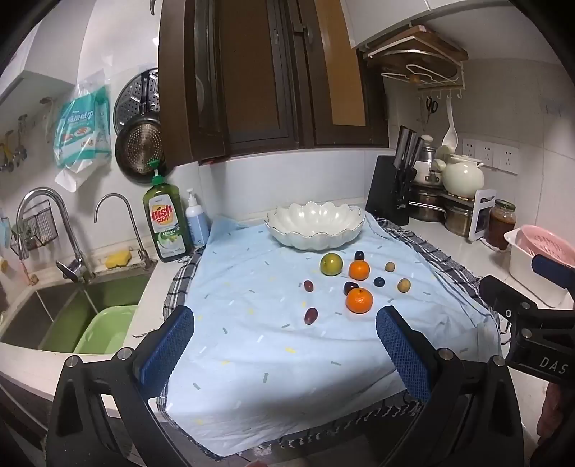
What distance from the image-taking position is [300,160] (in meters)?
0.709

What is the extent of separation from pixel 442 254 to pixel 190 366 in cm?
62.3

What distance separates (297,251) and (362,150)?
48.9 cm

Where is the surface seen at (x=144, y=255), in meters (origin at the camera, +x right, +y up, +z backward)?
(-0.437, -0.035, -0.588)

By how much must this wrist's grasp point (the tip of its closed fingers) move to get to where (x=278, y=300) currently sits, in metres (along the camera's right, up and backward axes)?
(-0.012, -0.070, -0.278)

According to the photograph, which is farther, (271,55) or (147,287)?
(271,55)

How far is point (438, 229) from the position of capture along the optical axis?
63.6cm

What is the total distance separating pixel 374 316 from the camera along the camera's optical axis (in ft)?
1.098

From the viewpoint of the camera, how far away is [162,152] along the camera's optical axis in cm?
53.2

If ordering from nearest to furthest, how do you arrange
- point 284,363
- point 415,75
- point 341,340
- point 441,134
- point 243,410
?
point 243,410, point 284,363, point 341,340, point 415,75, point 441,134

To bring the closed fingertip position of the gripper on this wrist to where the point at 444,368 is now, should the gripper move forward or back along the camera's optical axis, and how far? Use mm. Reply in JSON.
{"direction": "back", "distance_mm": 76}

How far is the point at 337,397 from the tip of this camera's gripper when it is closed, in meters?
0.191

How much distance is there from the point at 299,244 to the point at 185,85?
441 millimetres

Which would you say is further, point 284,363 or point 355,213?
point 355,213

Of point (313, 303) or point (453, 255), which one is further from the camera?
point (453, 255)

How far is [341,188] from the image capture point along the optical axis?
0.790 m

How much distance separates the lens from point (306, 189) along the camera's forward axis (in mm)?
756

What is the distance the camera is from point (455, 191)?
0.536 meters

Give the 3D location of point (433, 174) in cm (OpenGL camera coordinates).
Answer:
(53.4, 25.3, -63.7)

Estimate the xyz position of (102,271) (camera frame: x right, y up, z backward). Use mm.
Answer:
(-646, -97, -585)

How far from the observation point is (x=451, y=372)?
5.1 cm

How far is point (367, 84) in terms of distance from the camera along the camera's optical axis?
70.4 cm

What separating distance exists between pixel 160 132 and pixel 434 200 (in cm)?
93.3

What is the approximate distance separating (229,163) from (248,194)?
12.0 centimetres

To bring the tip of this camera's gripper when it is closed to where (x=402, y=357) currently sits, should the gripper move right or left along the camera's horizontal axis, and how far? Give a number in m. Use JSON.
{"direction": "right", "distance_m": 0.050}

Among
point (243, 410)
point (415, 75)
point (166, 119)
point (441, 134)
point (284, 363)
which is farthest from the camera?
point (441, 134)

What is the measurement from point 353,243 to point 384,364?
0.383 metres
